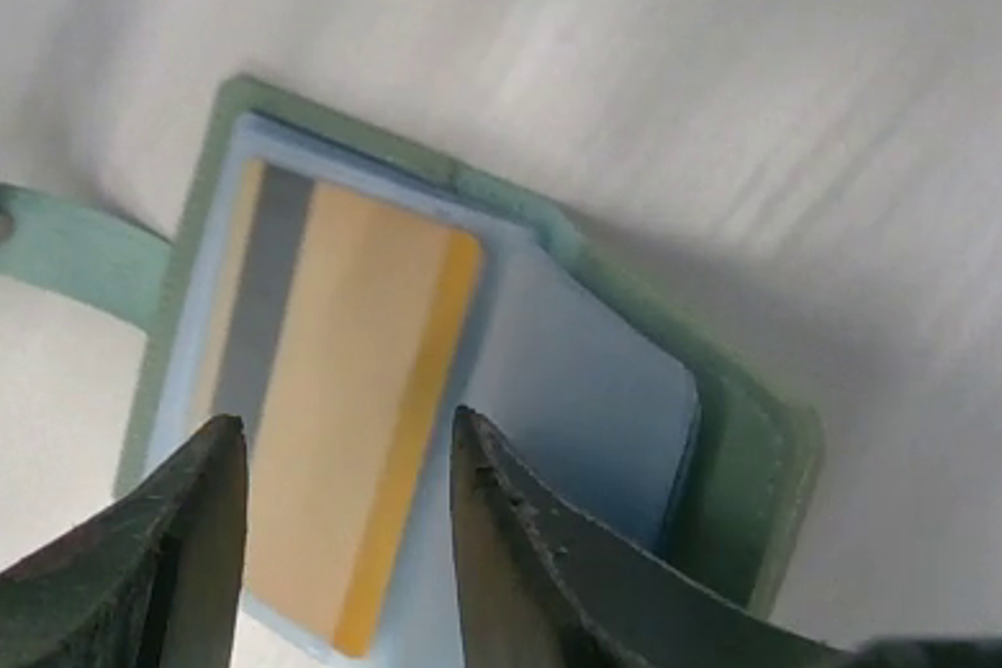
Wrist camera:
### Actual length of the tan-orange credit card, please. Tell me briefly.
Maybe 8cm.

